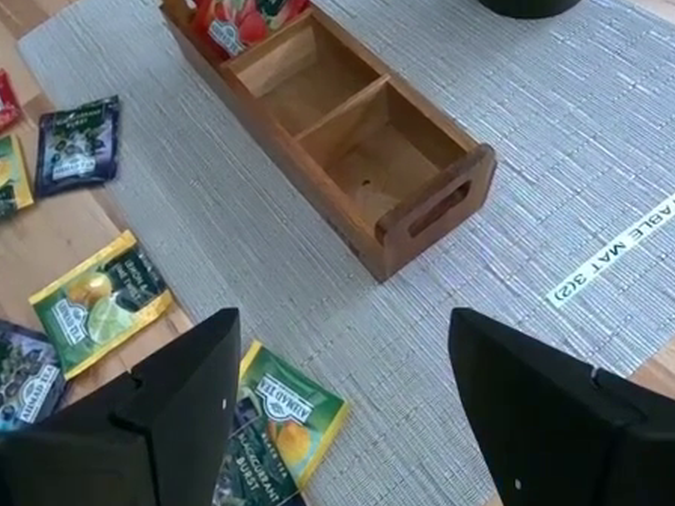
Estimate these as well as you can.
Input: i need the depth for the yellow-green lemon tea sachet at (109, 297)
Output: Around 30 centimetres.
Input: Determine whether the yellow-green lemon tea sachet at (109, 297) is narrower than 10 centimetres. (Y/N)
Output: Y
